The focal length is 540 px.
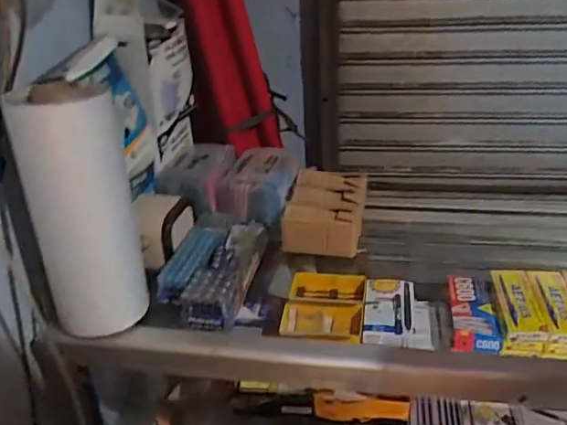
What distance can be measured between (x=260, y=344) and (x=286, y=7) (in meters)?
0.639

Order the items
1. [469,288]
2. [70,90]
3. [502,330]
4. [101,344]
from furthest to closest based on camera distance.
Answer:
[469,288] → [502,330] → [101,344] → [70,90]

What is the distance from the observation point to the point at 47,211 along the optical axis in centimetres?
55.6

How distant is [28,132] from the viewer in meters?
0.511

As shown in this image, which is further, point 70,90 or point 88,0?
point 88,0

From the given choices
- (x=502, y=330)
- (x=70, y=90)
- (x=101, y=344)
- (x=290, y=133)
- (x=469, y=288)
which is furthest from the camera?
(x=290, y=133)

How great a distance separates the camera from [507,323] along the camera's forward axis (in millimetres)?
791

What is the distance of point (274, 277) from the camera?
3.773 feet

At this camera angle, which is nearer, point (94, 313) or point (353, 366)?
point (353, 366)

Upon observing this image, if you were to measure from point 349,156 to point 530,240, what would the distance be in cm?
46.4

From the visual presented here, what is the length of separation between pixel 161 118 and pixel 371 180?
0.583 m

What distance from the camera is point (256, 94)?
0.968 metres

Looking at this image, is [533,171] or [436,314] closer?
[436,314]

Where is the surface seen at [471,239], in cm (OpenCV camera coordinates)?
(43.8, 6.2, 124.0)

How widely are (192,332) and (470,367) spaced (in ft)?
0.977

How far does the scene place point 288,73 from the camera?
1149 millimetres

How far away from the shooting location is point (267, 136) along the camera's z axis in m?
1.012

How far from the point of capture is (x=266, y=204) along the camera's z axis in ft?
2.412

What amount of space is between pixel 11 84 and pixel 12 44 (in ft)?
0.129

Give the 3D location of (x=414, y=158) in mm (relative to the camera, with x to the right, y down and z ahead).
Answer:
(289, -119, 1176)

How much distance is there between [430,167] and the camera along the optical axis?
1181 mm

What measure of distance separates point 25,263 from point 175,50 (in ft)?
1.107

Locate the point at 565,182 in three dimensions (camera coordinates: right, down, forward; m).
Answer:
(0.606, -0.065, 1.131)
